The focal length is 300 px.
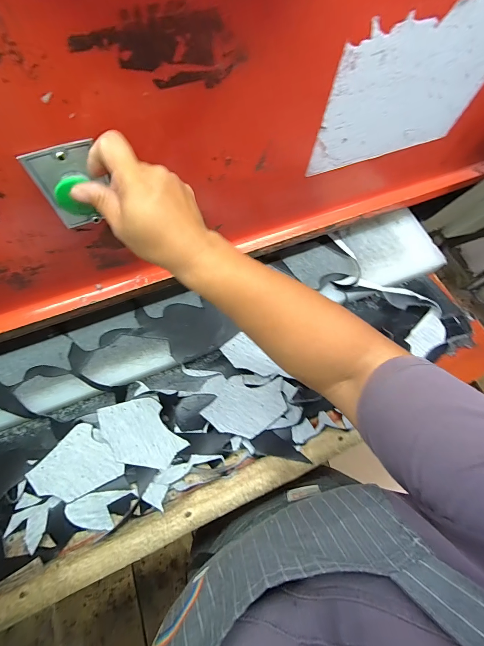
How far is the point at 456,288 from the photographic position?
1814 millimetres

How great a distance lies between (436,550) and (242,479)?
269mm

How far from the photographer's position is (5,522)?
1.292 ft

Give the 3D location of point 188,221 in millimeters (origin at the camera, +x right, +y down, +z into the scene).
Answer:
(-48, -91, 266)

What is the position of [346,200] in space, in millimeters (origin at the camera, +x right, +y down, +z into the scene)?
(176, -207, 503)

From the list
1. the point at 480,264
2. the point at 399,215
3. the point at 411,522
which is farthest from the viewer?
the point at 480,264

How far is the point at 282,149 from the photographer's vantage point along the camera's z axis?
35.6 cm

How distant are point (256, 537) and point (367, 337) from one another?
0.196 m

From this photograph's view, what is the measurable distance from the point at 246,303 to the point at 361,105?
0.276 metres

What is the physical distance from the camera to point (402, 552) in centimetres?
19.1

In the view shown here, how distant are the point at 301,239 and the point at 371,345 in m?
0.292

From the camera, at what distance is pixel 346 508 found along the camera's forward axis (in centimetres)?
24.3

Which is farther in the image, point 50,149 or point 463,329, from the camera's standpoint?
point 463,329

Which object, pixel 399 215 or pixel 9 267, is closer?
pixel 9 267

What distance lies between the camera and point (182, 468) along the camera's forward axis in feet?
1.389

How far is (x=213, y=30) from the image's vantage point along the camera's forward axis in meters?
0.225

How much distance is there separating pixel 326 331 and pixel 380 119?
0.300m

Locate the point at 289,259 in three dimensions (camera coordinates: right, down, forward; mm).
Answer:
(90, -120, 566)

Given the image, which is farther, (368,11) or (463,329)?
(463,329)

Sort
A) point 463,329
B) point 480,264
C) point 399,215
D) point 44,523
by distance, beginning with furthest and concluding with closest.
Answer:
1. point 480,264
2. point 399,215
3. point 463,329
4. point 44,523

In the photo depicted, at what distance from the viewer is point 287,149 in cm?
35.9

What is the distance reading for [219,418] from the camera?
1.475 ft

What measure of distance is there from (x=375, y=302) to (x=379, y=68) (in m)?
0.375
